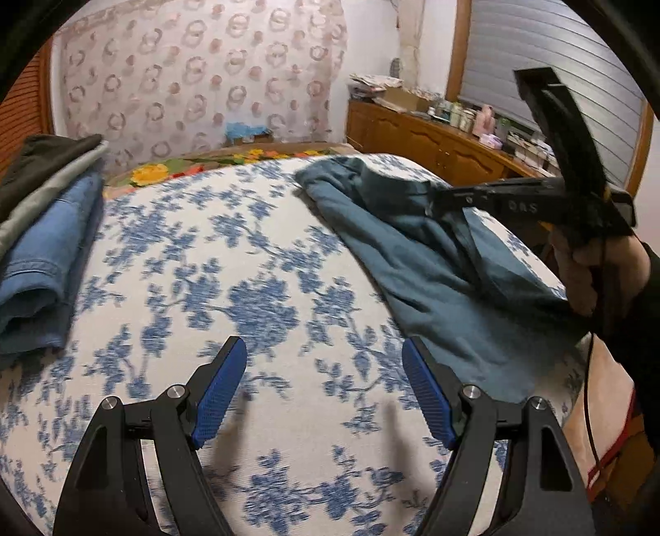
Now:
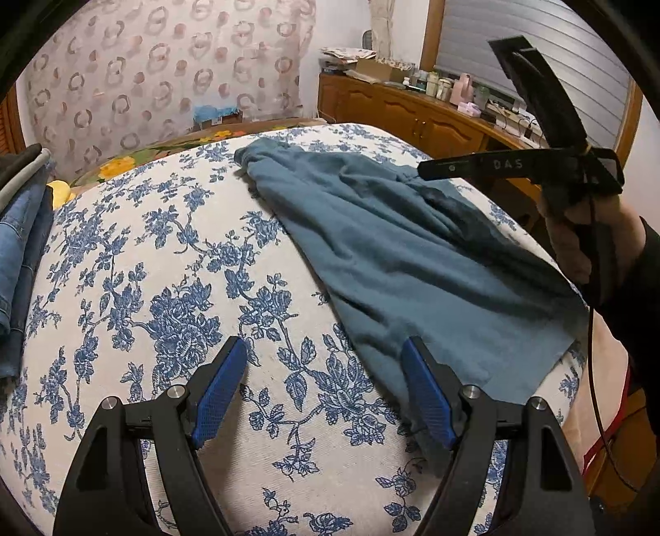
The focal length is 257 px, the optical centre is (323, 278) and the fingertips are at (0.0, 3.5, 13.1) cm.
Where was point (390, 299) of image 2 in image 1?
[433, 301]
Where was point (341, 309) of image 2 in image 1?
[396, 306]
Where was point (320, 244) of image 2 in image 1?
[377, 256]
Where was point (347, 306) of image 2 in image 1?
[403, 304]
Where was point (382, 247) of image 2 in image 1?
[424, 262]
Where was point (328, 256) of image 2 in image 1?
[384, 265]
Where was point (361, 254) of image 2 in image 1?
[409, 266]
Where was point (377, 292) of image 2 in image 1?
[423, 296]
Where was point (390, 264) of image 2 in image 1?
[431, 275]
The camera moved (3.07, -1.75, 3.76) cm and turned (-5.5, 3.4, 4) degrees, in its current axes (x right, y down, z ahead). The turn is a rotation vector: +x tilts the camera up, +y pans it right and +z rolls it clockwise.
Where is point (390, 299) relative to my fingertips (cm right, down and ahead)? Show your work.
Same point in image 1: (433, 301)
Lens distortion: small
Without the rotation = (433, 301) rotated by (5.5, -3.4, -4) degrees = (416, 269)
Shift in y = 269 − 299 = -30 px
Pixels from centre = 269 − 278 = -9 px
Depth = (focal length × move down − pixels from centre × move ahead) / shift = (257 × (-1.75) − (-9) × 3.76) / (-30) = (-449.75 − (-33.84)) / (-30) = -415.91 / (-30) = 13.9 cm
Right of the camera = (x − centre x) × depth / focal length = (390 − 323) × 13.9 / 257 = 3.6 cm
Down from the camera = (y − centre y) × depth / focal length = (299 − 278) × 13.9 / 257 = 1.1 cm
From the fingertips = (right, down, depth) − fingertips = (3.6, 1.1, 13.9) − (0.0, 3.5, 13.1) = (3.6, -2.4, 0.8) cm
Between the fingers? no
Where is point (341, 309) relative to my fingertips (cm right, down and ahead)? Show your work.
Same point in image 1: (396, 306)
Lens distortion: small
Without the rotation = (396, 306) rotated by (5.5, -3.4, -4) degrees = (380, 276)
Shift in x = 380 − 341 = 39 px
Pixels from centre = 380 − 323 = 57 px
Depth = (focal length × move right − pixels from centre × move ahead) / shift = (257 × 3.07 − 57 × 3.76) / 39 = (788.99 − 214.32) / 39 = 574.67 / 39 = 14.7 cm
Right of the camera = (x − centre x) × depth / focal length = (341 − 323) × 14.7 / 257 = 1.0 cm
Down from the camera = (y − centre y) × depth / focal length = (309 − 278) × 14.7 / 257 = 1.8 cm
From the fingertips = (right, down, depth) − fingertips = (1.0, 1.8, 14.7) − (0.0, 3.5, 13.1) = (1.0, -1.7, 1.6) cm
Between the fingers? no
